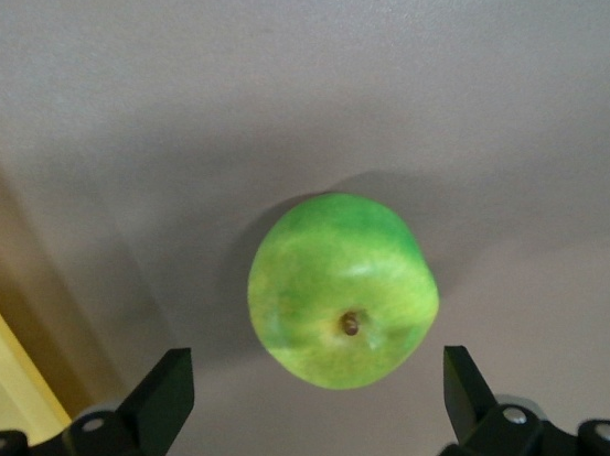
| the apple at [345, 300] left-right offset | right by 0.4 inches |
